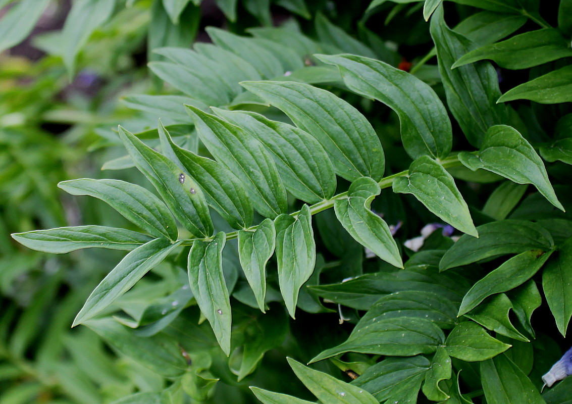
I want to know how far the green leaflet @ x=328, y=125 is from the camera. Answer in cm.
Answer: 17.5
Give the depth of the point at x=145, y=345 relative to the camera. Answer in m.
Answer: 0.202
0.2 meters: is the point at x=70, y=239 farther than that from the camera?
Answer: no
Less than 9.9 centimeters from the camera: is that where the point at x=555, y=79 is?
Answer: no
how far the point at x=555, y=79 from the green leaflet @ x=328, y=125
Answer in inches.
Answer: 2.4
